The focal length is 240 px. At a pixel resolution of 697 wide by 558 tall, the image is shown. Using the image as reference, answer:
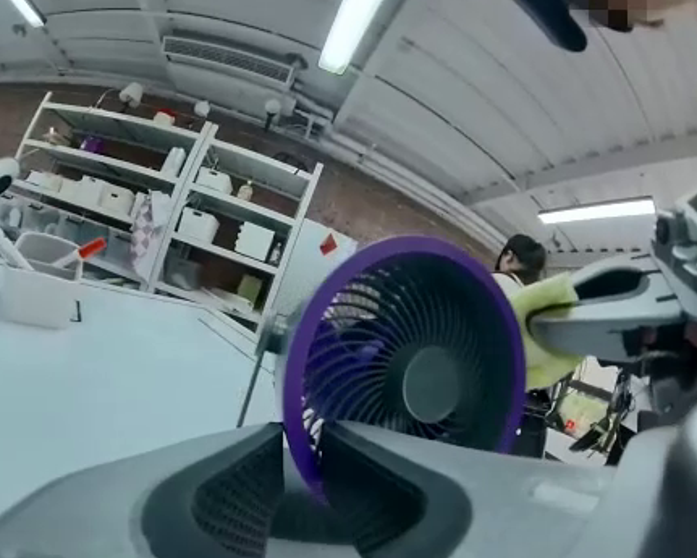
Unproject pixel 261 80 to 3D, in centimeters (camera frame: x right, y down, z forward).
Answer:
(-71.5, -186.9, 183.9)

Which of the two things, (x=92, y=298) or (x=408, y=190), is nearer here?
(x=92, y=298)

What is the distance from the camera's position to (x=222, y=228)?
89.41 inches

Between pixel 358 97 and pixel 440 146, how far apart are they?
1.082 metres

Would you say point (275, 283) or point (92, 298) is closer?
point (92, 298)

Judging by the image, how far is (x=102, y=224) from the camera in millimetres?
1361

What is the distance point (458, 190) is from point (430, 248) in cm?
366.0

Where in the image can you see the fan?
(406, 366)

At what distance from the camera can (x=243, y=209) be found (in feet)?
6.149

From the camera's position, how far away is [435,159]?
281.5 cm

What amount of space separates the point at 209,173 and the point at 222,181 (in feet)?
0.410

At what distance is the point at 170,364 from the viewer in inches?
9.25

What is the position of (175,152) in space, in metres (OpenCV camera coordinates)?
(-1.359, -1.083, 1.581)

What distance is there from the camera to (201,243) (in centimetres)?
168.8

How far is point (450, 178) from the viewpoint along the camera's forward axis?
10.088 ft

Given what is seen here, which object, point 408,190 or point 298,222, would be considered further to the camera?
point 408,190

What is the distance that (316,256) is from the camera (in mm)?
2074

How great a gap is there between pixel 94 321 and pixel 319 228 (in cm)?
192.2
